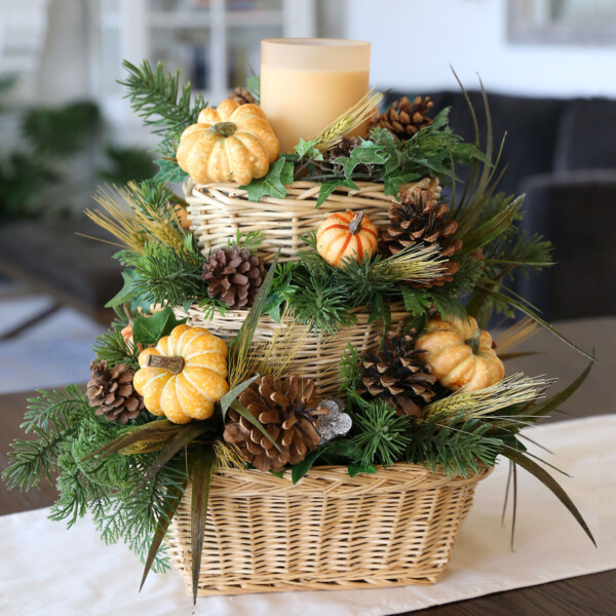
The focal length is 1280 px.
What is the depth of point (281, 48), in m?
1.035
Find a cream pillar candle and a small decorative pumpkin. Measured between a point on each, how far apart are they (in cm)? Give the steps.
Cream pillar candle: pixel (310, 83), depth ≈ 103.1 cm
Small decorative pumpkin: pixel (228, 145), depth ≈ 98.8 cm
Gap across the image ≈ 8.4 cm
Depth gap = 103.1 − 98.8 = 4.3 cm
Straight-line distance = √(gap across the image² + depth gap²) = √(8.4² + 4.3²) = 9.4 cm
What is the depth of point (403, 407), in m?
0.974
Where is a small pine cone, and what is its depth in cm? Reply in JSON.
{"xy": [423, 230], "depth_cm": 97.6}
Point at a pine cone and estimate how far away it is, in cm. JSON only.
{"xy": [278, 422], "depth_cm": 94.5}
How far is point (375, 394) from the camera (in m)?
0.977
